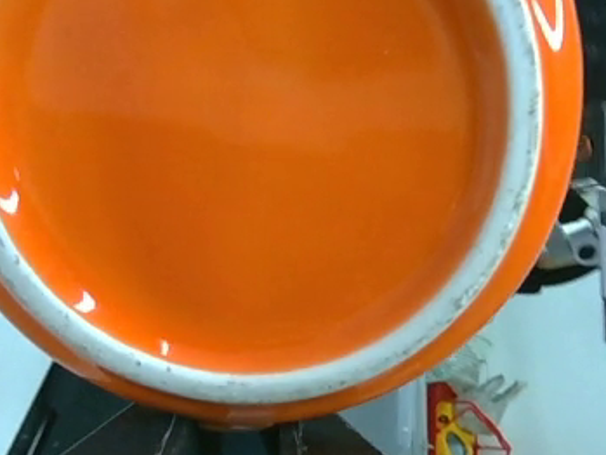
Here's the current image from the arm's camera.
I want to know how far the surface at 422,242 is from the camera. A rough figure will do. Answer in a sentence. It's roughly 9 cm from the lens.
Looking at this photo, what's the depth of the surface at 289,341? A rough figure will do. Answer in a sentence. I'd say 9 cm.
What's the z-distance of the surface at 553,127 from the camera? A rough figure will do. Tell me briefly. 9 cm.
Distance between the surface at 553,127 and the surface at 391,26 please
A rough figure will do. Tell me briefly. Straight line: 2 cm.
Determine whether the surface at 7,73 is located at a distance greater than 20 cm from the camera. Reply YES or NO. NO
Straight-line distance, the surface at 7,73 to the surface at 316,153? A rough figure will do. Tell me briefly. Roughly 4 cm.
